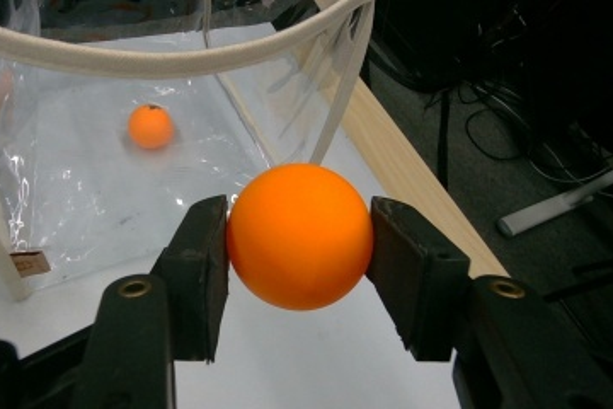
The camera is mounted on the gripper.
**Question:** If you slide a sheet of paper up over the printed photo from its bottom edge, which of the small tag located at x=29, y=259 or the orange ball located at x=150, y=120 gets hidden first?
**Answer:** the small tag

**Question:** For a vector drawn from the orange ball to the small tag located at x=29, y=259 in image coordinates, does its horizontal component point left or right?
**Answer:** left

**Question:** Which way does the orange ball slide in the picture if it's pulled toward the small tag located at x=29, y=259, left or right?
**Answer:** left

